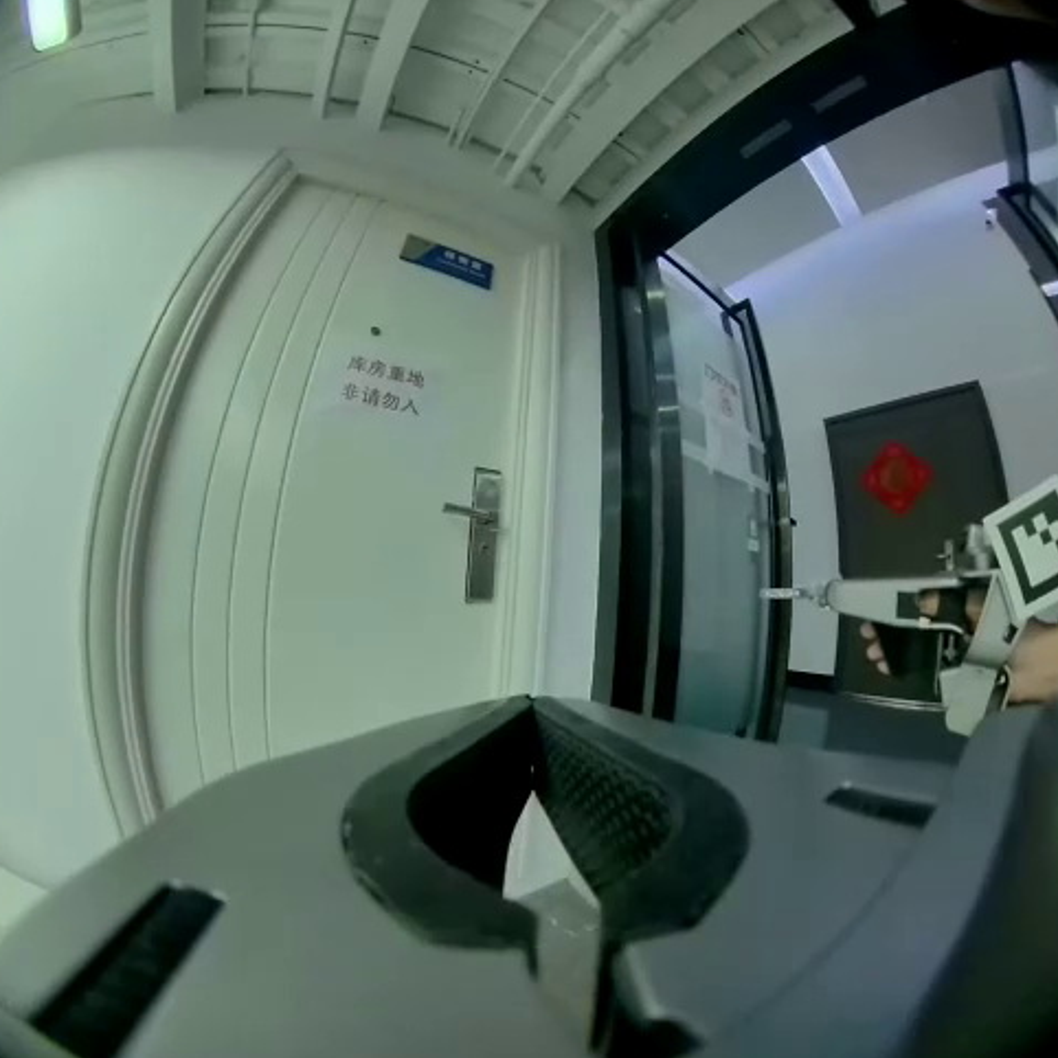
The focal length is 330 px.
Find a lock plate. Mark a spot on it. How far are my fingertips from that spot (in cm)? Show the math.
Where the fingertips would meet: at (555, 680), depth ≈ 11.0 cm
Lock plate: at (481, 536), depth ≈ 82.7 cm
Ahead = object depth - fingertip depth = 82.7 - 11.0 = 71.7 cm
Right of the fingertips ≈ -13.7 cm
Down from the fingertips ≈ -3.3 cm
Distance = √(ahead² + right² + down²) = √(71.7² + (-13.7)² + (-3.3)²) = 73.1 cm
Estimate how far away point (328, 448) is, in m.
0.664
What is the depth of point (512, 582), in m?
0.830
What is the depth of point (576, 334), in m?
1.086
